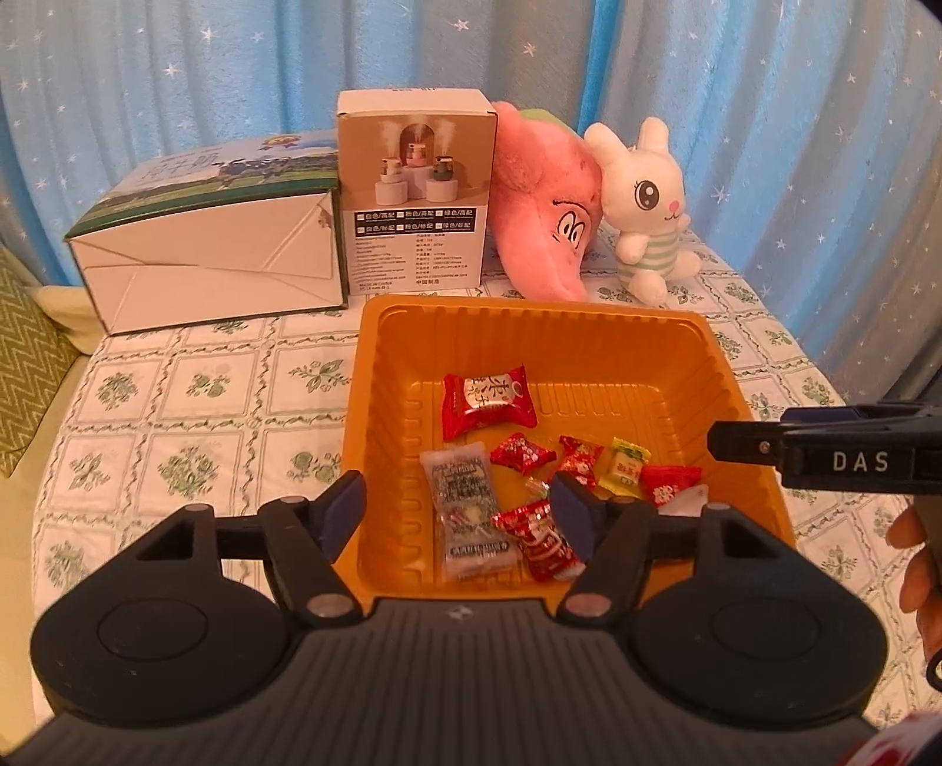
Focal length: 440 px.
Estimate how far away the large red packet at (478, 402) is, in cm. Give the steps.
Real size ≈ 6.4 cm
Edges: (442, 409), (530, 394)
Apparent size = √((530 − 442)² + (409 − 394)²) = 89 px
Depth = focal length × real size / apparent size = 440 × 6.4 / 89 = 31.6 cm
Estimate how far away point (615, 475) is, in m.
0.29
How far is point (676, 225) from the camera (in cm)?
41.2
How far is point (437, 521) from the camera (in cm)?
26.8
